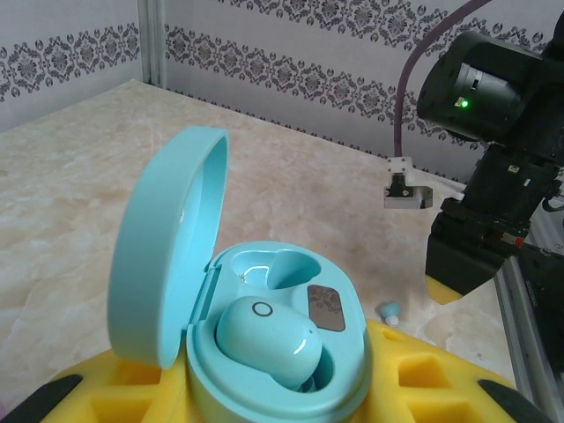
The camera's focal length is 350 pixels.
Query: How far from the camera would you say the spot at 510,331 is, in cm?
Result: 37.1 centimeters or so.
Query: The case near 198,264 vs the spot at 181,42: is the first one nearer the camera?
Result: Yes.
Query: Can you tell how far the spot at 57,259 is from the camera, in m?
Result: Looks like 0.346 meters.
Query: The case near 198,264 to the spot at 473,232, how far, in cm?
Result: Somewhere around 26.4 centimeters.
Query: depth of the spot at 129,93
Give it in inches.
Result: Around 26.4 inches.
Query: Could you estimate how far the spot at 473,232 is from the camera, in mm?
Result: Maybe 281 millimeters.
